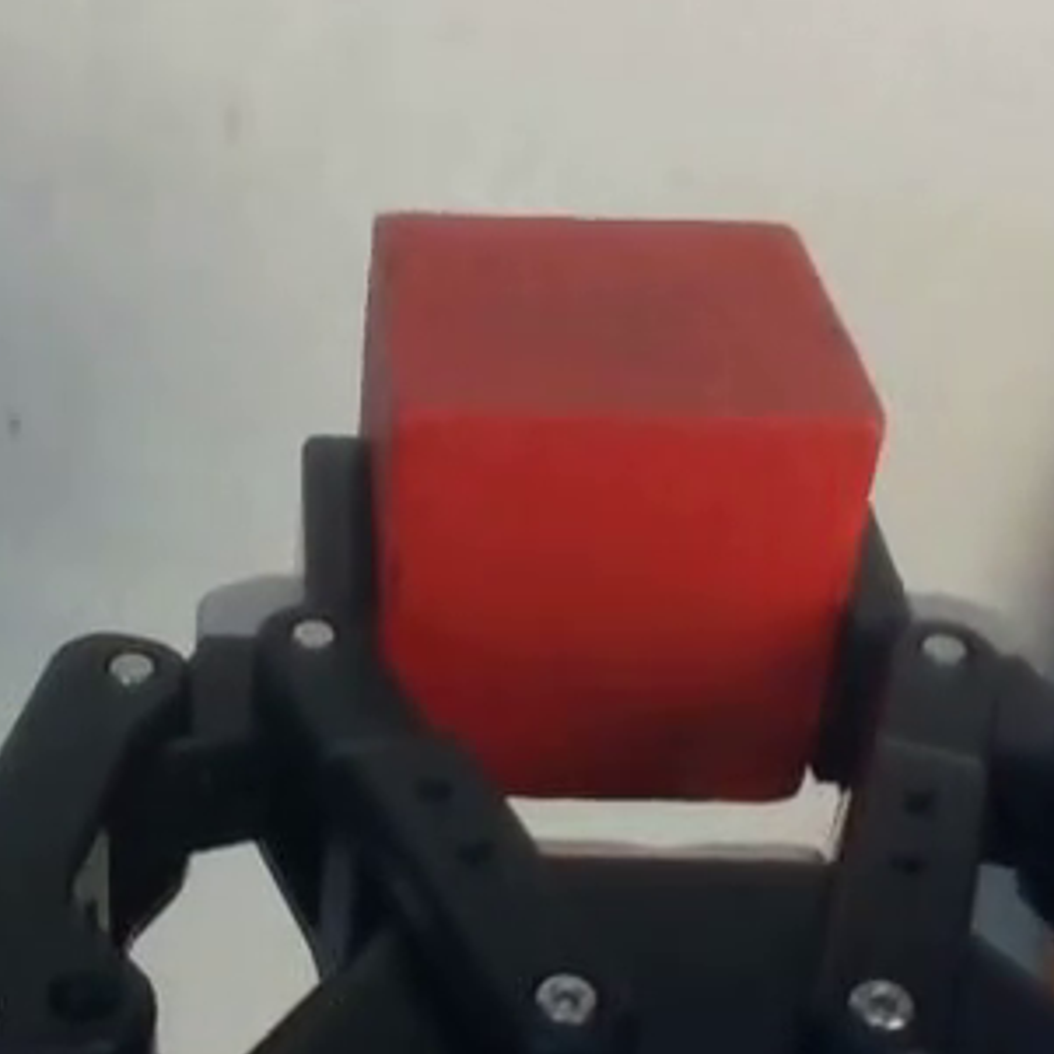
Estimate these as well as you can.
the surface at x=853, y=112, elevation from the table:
0.0 inches
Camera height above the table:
14.9 inches
